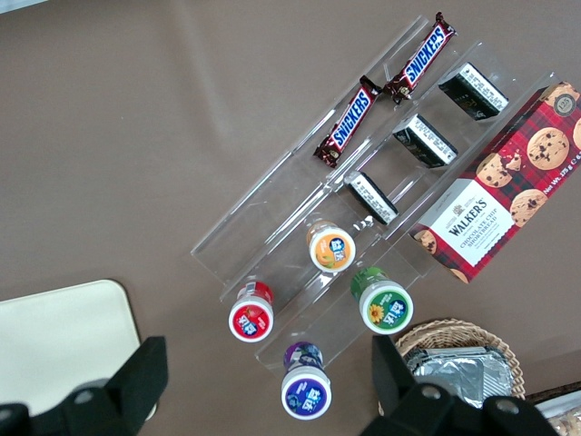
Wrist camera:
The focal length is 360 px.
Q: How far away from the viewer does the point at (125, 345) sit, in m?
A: 0.595 metres.
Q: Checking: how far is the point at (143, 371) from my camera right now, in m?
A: 0.116 metres.
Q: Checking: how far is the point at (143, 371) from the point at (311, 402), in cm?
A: 34.9 centimetres.
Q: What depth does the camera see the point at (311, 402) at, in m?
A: 0.417 metres.
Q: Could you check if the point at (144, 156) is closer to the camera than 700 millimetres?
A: Yes.
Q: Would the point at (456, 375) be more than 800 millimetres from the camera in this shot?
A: No.
